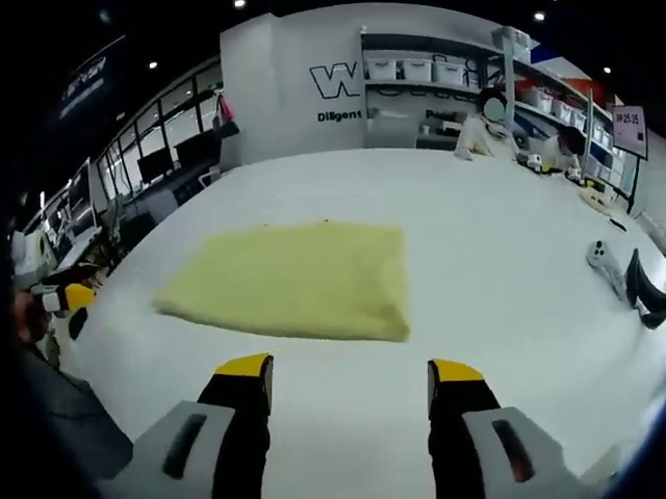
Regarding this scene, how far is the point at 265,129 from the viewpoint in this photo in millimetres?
2263

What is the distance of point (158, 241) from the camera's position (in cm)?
45.1

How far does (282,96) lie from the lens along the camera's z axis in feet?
6.68

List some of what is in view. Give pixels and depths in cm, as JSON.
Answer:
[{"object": "bench", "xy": [500, 250], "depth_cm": 28.6}]

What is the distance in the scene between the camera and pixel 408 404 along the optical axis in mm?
145

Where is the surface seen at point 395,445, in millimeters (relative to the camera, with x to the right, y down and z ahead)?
(38, 140, 119)

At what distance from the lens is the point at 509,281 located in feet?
0.77

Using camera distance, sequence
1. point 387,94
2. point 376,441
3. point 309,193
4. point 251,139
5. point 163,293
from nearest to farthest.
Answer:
point 376,441 → point 163,293 → point 309,193 → point 387,94 → point 251,139

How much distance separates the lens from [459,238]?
12.52 inches

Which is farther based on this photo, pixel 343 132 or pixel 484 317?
pixel 343 132

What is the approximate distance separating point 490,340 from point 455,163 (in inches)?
28.91

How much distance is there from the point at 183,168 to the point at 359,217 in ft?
9.39

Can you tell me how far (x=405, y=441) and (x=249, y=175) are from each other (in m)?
0.97

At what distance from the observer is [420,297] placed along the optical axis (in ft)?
0.77

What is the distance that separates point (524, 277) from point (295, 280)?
32.0 centimetres

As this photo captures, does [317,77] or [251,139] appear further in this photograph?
[251,139]

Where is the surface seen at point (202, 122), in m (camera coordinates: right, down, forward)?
(-2.425, -2.348, 2.584)

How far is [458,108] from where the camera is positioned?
196.9 centimetres
